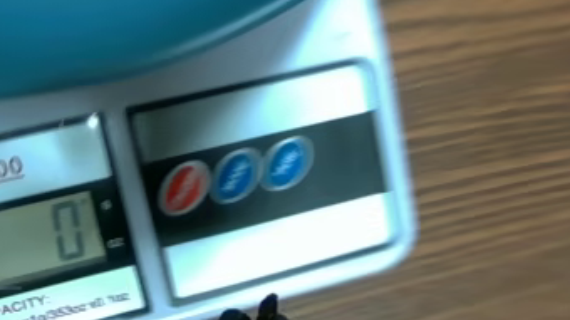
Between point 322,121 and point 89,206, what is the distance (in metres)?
0.066

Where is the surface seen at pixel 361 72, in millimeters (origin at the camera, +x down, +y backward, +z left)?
(-24, -152, -21)

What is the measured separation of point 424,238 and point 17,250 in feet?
0.397

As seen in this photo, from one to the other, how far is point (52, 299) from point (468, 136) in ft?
0.444

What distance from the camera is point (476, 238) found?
0.182 m

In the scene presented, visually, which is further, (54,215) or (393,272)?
(393,272)

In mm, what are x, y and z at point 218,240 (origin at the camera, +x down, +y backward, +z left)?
(22, -149, 18)

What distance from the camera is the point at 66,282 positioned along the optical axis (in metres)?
0.141

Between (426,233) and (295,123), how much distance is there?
0.061 m

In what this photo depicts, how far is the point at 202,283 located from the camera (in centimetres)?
15.0

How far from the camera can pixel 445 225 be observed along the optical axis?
18.0 cm

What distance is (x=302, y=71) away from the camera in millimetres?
149

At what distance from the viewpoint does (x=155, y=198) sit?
14.4cm

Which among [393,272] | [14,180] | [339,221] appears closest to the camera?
[14,180]

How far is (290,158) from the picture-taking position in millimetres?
151

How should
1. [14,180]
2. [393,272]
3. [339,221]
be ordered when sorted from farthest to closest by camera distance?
[393,272] > [339,221] > [14,180]

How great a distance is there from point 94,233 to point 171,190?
0.023 metres

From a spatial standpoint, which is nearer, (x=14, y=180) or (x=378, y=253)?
(x=14, y=180)

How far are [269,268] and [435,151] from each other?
0.068 metres

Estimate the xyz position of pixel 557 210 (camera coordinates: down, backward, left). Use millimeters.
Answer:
(17, -188, -92)

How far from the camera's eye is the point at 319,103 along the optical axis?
15.1cm

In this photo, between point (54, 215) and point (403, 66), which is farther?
point (403, 66)

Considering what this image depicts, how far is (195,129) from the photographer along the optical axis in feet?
0.473
